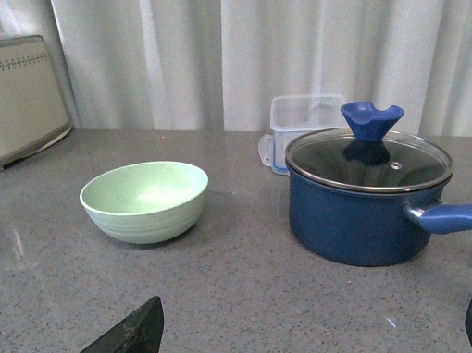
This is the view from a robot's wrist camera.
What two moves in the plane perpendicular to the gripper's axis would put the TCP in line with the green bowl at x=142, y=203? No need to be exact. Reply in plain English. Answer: To line the gripper up with the green bowl at x=142, y=203 in its own frame, it should move 17 cm left and 13 cm down.
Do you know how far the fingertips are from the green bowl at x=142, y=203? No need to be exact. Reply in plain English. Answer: Straight-line range from the fingertips to the green bowl: 39 cm.
